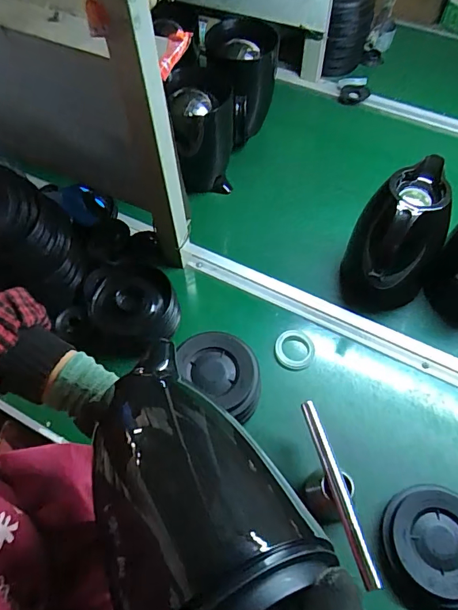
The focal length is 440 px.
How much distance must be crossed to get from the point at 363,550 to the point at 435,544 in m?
0.100

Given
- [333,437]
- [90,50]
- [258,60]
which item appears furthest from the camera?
[258,60]

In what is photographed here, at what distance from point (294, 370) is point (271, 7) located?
672 millimetres

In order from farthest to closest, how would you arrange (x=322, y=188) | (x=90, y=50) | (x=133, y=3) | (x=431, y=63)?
(x=431, y=63), (x=322, y=188), (x=90, y=50), (x=133, y=3)

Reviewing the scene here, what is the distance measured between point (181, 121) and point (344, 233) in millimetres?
305

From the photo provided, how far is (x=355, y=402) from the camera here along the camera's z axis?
591 millimetres

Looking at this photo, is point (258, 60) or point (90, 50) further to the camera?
point (258, 60)

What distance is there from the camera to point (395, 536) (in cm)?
49.5

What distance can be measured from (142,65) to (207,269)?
32.7cm

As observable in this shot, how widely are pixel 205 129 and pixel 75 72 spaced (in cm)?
20.7

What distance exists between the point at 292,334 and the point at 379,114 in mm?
506

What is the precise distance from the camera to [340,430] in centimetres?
58.1

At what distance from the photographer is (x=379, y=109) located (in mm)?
849

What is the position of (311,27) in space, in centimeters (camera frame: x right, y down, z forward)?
(15.5, -51.7, 80.7)

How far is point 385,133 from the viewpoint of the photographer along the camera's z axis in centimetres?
79.4

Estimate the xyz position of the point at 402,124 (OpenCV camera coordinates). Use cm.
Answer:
(32.4, -33.7, 81.1)

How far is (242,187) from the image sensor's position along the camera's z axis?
0.800m

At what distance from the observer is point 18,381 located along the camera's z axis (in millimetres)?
383

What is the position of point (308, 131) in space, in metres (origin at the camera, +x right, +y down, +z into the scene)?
(0.156, -0.341, 0.852)

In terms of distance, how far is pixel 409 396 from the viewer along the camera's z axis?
590 millimetres

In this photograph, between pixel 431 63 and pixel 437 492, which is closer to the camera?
pixel 437 492

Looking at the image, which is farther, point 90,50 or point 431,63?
point 431,63

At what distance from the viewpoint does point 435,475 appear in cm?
54.5
